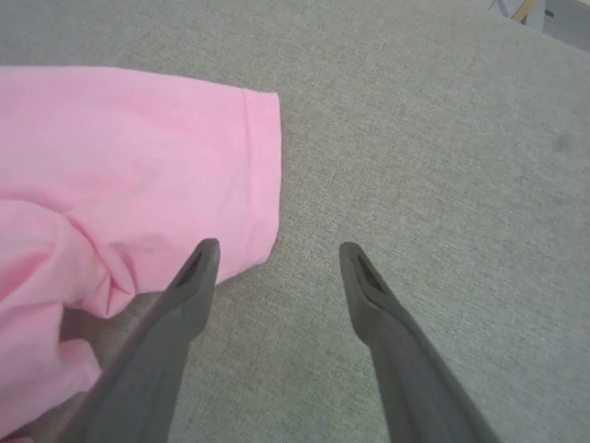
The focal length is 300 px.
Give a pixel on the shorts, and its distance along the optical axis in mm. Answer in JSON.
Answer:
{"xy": [58, 154], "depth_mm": 136}

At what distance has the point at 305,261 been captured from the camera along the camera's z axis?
0.484 ft

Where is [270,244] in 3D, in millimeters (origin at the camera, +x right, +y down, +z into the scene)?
(-12, 11, 146)

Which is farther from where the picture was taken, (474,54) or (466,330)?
(474,54)

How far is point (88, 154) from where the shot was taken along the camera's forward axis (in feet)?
0.45

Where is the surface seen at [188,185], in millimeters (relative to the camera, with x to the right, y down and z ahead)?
(-51, -17, 143)

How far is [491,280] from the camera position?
0.508 ft

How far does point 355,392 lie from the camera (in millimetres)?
134

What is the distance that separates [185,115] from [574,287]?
21.4cm

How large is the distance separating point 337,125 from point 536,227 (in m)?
0.12

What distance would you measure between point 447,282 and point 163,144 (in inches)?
6.08

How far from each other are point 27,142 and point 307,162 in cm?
14.1

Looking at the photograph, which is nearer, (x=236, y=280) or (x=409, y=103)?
(x=236, y=280)

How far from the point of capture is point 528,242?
16.4 cm

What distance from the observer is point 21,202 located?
0.384ft

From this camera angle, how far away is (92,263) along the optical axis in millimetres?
120

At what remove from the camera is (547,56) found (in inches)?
8.68
